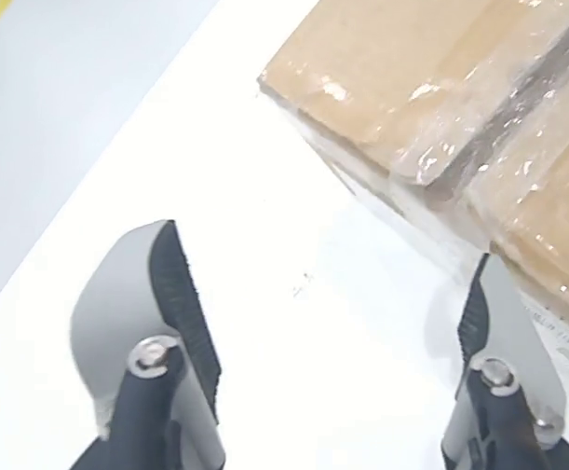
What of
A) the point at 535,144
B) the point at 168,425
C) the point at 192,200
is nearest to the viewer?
the point at 168,425

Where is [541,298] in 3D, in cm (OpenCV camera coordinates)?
(9.6, 2.4, 15.6)

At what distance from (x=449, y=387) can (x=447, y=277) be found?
0.263 ft

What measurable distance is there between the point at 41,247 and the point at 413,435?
42.4 cm

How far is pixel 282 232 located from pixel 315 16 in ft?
0.647

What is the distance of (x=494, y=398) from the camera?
0.078 meters

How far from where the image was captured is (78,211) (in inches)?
19.39

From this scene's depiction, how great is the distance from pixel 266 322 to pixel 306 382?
6.1cm

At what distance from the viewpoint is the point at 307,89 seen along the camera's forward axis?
21.4cm

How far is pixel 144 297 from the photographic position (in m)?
0.098

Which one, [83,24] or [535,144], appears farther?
[83,24]

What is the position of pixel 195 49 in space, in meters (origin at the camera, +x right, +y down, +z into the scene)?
(-0.092, -0.191, 0.482)

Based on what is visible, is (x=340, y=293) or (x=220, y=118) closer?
(x=340, y=293)

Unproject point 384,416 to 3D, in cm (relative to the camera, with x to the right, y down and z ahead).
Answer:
(7.3, 13.4, 31.8)

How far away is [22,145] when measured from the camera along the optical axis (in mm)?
1557

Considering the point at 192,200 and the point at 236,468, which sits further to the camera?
the point at 192,200

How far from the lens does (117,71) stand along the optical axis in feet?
4.854

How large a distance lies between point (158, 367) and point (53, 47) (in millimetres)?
1870

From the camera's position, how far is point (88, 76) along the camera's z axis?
1.528m

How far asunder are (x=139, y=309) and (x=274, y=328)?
0.281 meters

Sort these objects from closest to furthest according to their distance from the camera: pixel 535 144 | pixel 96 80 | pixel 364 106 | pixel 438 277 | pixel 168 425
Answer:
1. pixel 168 425
2. pixel 535 144
3. pixel 364 106
4. pixel 438 277
5. pixel 96 80

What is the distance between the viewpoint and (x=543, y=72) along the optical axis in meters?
0.163

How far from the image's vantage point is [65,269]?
0.481 metres
